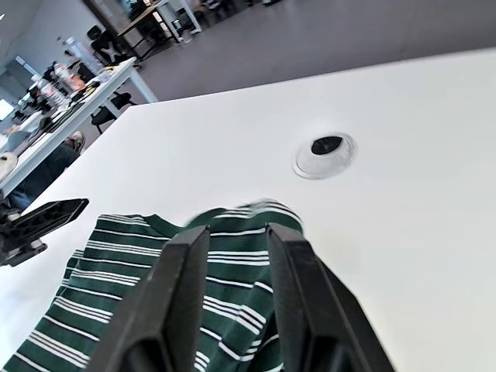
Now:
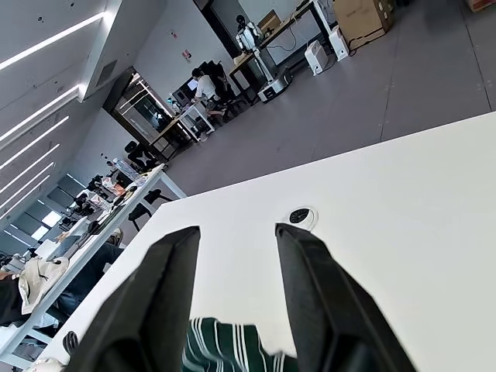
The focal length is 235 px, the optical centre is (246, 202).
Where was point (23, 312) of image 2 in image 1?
out of view
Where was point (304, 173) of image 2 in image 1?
[331, 85]
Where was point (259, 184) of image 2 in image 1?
[263, 95]
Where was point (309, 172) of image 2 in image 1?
[338, 85]
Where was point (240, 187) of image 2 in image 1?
[236, 95]
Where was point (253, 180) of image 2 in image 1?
[255, 89]
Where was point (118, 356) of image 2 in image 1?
on the gripper
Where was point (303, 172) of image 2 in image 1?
[329, 84]
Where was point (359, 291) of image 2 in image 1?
on the gripper
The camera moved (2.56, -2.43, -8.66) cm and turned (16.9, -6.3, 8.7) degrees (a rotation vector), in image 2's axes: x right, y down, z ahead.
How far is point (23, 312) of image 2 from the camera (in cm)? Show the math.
In image 1: out of view, so can't triangulate
Depth ≈ 103.6 cm
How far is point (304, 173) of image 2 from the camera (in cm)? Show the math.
In image 1: (331, 85)
Lens distortion: small
Without the rotation = (331, 85) rotated by (-16.9, 6.3, -8.7) degrees = (338, 147)
Parallax in x = 338 - 304 = 34 px
Pixels from centre = 338 - 246 = 92 px
Depth = (focal length * move right - pixels from centre * move ahead) / parallax = (235 * 2.56 - 92 * (-8.66)) / 34 = (601.6 - (-796.72)) / 34 = 1398.32 / 34 = 41.1 cm
